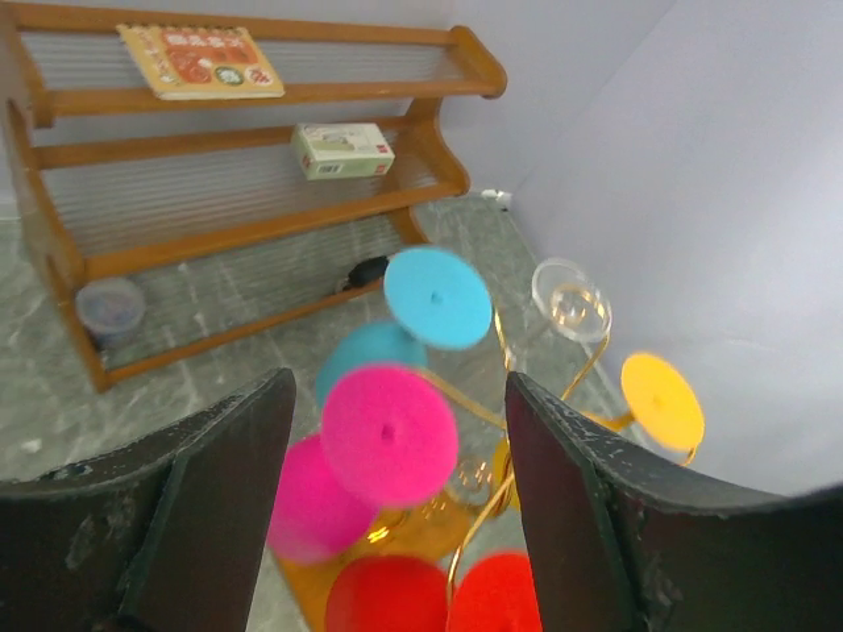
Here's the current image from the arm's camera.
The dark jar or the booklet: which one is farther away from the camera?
the dark jar
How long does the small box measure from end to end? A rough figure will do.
5 in
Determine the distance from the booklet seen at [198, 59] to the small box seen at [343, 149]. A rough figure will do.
8 in
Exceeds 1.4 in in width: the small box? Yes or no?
yes
